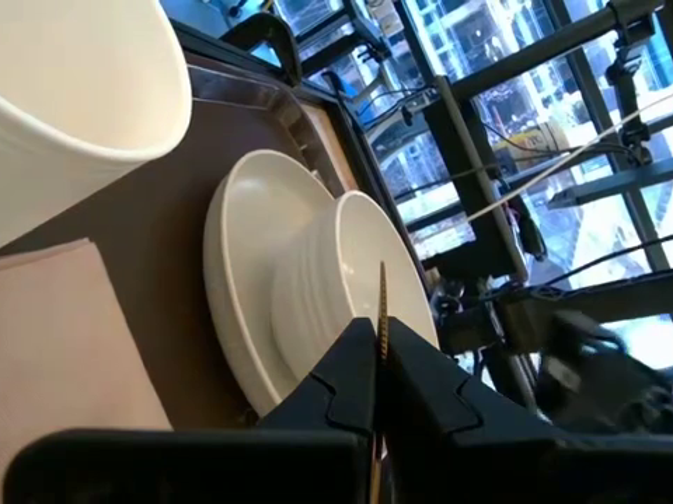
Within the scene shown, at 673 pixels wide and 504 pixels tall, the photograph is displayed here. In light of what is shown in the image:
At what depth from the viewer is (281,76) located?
1.475ft

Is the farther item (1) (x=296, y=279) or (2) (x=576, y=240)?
(2) (x=576, y=240)

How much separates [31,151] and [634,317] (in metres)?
0.566

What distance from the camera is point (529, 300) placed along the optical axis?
57.9 cm

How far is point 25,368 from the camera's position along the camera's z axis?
0.146 meters

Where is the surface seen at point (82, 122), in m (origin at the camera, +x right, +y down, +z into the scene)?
(-0.074, -0.038, 0.128)

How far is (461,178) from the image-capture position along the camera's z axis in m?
0.939

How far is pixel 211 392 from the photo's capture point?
0.737ft

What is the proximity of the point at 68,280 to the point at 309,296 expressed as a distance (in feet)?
0.385

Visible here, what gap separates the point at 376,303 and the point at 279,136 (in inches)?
7.52

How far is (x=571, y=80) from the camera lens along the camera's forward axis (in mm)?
2939

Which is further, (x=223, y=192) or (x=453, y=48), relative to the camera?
(x=453, y=48)

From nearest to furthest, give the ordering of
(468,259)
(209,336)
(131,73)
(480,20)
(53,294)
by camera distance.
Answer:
(131,73) → (53,294) → (209,336) → (468,259) → (480,20)

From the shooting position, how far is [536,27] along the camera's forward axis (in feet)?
9.721

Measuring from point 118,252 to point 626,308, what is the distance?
20.32 inches

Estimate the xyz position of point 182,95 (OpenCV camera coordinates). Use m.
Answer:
(-0.046, -0.047, 0.134)

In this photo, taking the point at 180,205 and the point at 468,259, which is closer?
the point at 180,205

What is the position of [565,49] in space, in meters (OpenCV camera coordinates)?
(0.454, -0.402, 0.919)

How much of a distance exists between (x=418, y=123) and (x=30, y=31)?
3.148 feet

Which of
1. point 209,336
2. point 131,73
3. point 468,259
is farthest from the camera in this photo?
point 468,259

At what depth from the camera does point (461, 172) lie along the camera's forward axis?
938mm

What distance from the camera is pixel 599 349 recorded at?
0.234 m

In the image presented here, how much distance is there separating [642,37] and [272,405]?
104.0 cm
